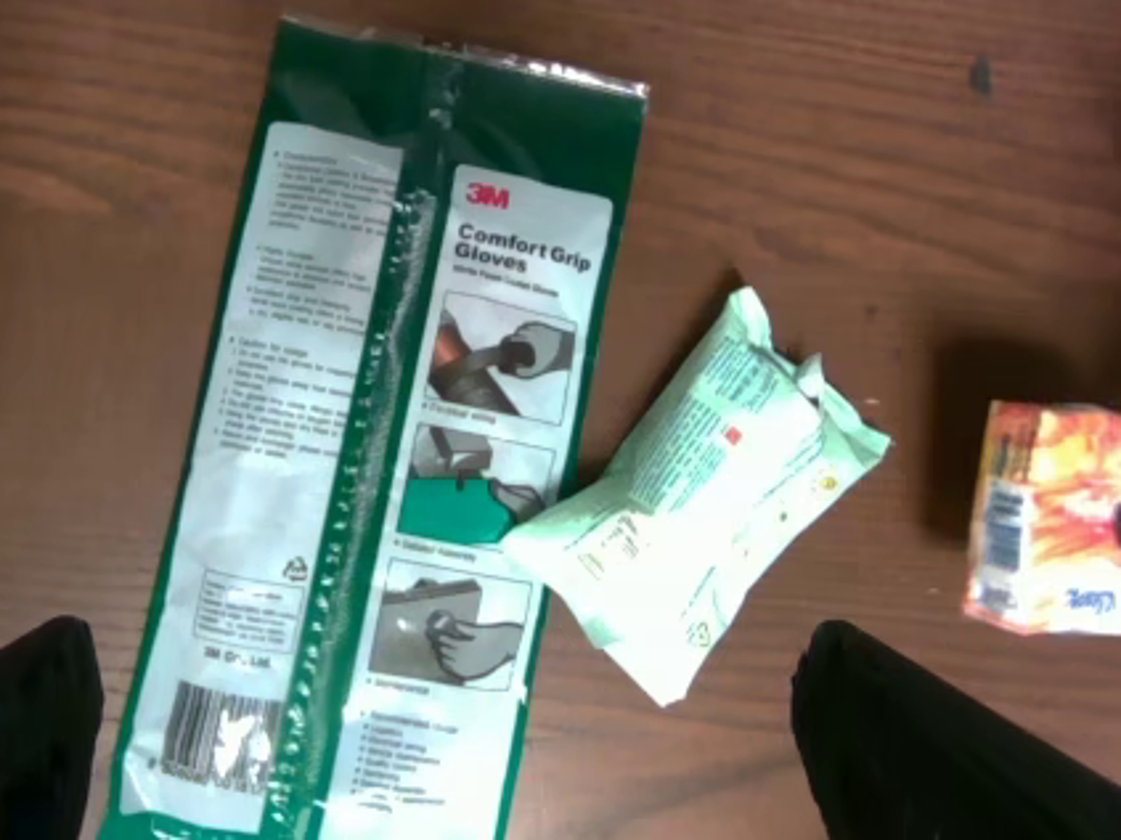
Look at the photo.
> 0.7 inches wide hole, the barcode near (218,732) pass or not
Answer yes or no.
no
